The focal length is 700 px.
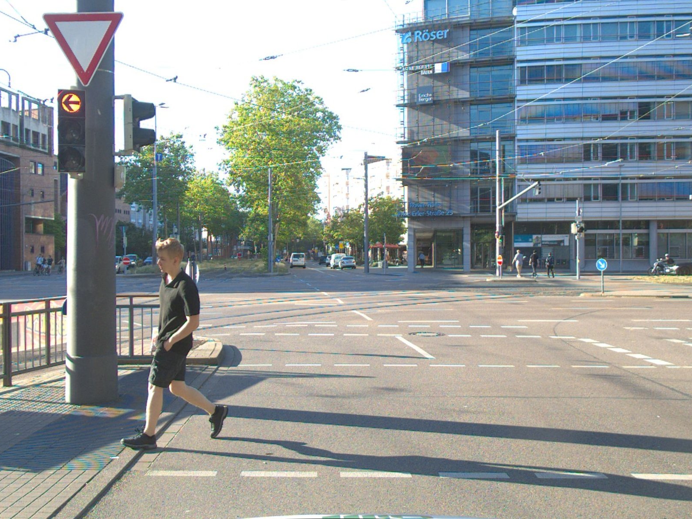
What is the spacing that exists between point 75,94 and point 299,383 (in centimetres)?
410

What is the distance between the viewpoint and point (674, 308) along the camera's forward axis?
67.6 feet

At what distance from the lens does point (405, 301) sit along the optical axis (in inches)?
953

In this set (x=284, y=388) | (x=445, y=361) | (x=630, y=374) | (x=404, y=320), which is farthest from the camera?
(x=404, y=320)

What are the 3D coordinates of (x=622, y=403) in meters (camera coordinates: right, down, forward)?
(2.97, 1.48, 7.53)

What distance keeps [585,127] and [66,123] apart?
58391mm

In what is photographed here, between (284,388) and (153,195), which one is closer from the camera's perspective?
(284,388)

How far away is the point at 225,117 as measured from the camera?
239 feet

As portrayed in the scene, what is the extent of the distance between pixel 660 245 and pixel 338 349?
184ft

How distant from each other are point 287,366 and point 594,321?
9.79 m

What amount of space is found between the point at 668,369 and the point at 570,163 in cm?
5285

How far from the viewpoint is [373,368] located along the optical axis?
384 inches

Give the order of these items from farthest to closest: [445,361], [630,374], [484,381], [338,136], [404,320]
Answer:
[338,136], [404,320], [445,361], [630,374], [484,381]

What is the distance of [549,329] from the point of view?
49.6ft

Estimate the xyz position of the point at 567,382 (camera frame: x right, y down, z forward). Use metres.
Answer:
(2.79, 1.48, 8.83)

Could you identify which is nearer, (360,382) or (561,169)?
(360,382)

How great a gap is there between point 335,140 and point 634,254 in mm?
31261

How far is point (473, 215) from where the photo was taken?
6242 centimetres

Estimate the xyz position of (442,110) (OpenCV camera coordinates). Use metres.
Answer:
(8.76, -12.98, 63.65)

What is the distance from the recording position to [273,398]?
25.6 ft

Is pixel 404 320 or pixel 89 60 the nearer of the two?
pixel 89 60

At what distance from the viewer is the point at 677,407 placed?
7442 mm

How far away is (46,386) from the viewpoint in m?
8.34
